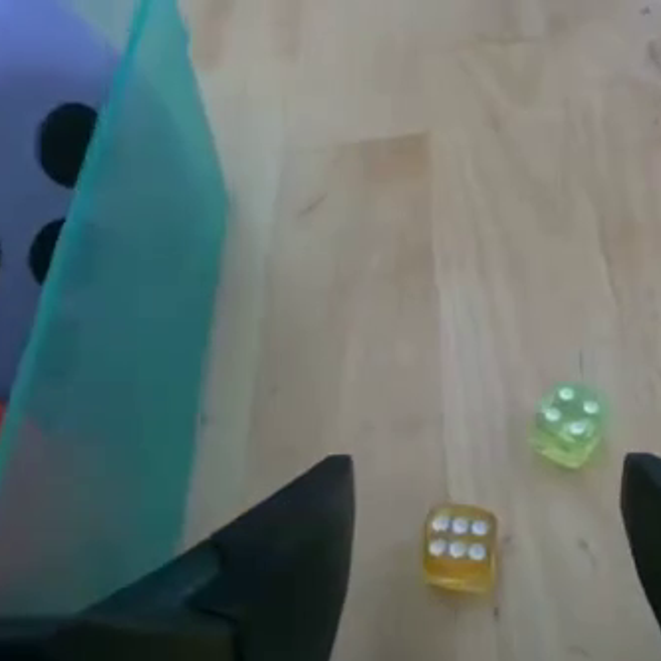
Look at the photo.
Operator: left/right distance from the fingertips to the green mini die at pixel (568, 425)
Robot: Right 1.9 centimetres
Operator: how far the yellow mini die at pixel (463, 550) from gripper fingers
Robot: 2.0 centimetres
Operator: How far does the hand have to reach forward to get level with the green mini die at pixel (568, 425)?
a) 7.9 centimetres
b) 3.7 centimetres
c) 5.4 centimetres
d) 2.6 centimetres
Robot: d
